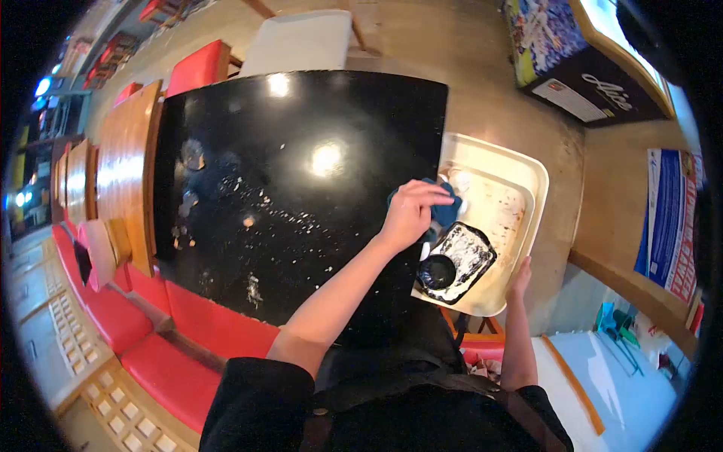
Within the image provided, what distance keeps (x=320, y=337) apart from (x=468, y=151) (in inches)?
18.91

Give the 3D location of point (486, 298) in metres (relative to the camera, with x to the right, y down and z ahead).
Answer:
(0.329, 0.153, 0.518)

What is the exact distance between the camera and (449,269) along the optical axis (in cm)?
53.6

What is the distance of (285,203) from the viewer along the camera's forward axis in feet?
1.46

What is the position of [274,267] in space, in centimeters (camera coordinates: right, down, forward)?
(-18.8, 6.2, 48.8)

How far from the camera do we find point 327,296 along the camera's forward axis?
321 millimetres

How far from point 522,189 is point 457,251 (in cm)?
22.3

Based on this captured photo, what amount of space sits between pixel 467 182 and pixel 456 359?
386mm

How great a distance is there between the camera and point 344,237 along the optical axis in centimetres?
44.5

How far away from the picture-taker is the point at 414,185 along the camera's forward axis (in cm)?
34.9

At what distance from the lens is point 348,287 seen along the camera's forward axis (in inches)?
13.15

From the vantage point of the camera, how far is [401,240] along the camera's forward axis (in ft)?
1.14

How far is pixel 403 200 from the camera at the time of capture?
1.090 ft

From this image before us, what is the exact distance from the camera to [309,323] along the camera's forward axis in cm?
30.6

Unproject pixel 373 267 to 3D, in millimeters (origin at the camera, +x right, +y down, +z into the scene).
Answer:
(22, 43, 348)
